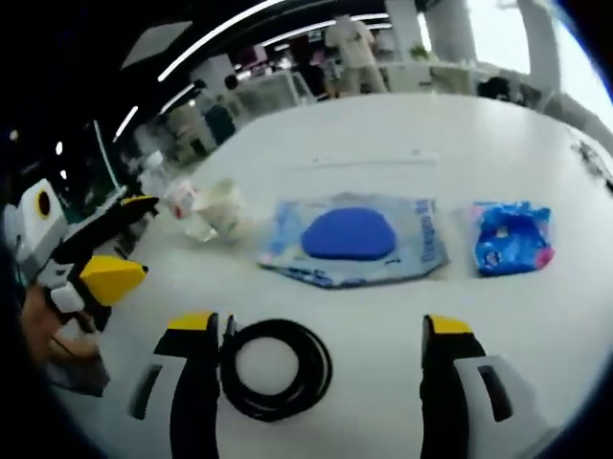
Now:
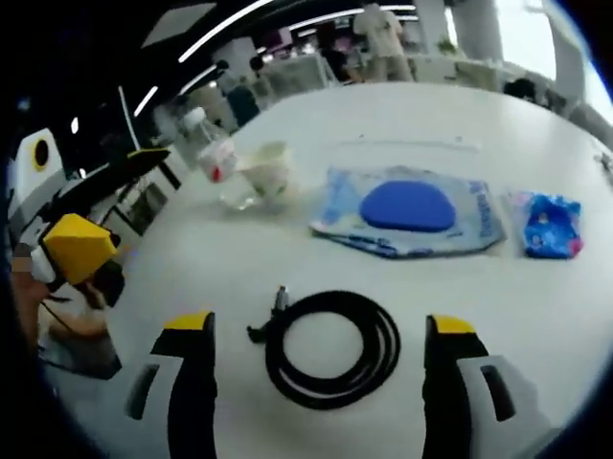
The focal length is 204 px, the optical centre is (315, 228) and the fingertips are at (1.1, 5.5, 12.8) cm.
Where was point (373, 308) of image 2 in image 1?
[306, 334]
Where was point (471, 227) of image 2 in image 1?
[413, 251]
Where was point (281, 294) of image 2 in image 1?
[230, 321]
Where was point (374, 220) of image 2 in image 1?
[313, 251]
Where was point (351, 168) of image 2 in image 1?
[298, 199]
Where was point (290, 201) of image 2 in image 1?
[243, 234]
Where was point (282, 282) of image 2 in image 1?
[231, 311]
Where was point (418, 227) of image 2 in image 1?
[355, 255]
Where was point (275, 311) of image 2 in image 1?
[226, 336]
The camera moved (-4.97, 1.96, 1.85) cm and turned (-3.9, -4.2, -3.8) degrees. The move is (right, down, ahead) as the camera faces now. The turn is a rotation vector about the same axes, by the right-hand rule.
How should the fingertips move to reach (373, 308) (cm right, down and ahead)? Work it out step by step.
Match in image 1: (306, 334)
Lens distortion: too large to triangulate
Estimated depth ≈ 15.7 cm
Right of the camera ≈ 4.8 cm
Down from the camera ≈ 6.7 cm
Offset = (right, down, depth) - fingertips = (4.8, 6.7, 15.7) - (1.1, 5.5, 12.8) = (3.7, 1.2, 2.9) cm
If I closed now, would that point be between the fingertips? no
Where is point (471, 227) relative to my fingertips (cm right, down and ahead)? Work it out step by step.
Match in image 1: (413, 251)
Lens distortion: too large to triangulate
Estimated depth ≈ 16.7 cm
Right of the camera ≈ 16.3 cm
Down from the camera ≈ -0.1 cm
Offset = (right, down, depth) - fingertips = (16.3, -0.1, 16.7) - (1.1, 5.5, 12.8) = (15.2, -5.6, 3.9) cm
If I closed now, would that point be between the fingertips? no
